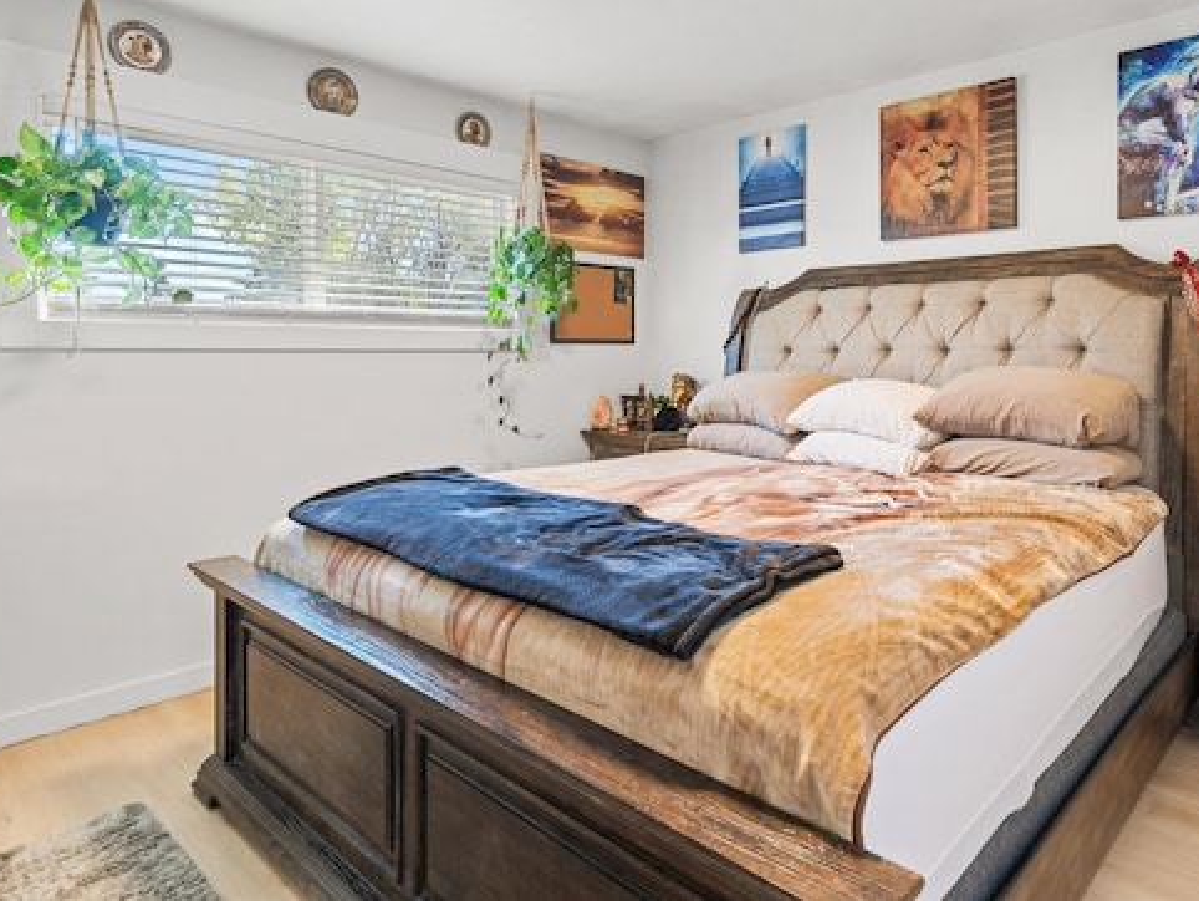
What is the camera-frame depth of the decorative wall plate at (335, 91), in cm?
319.1
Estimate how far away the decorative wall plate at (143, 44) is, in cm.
270.7
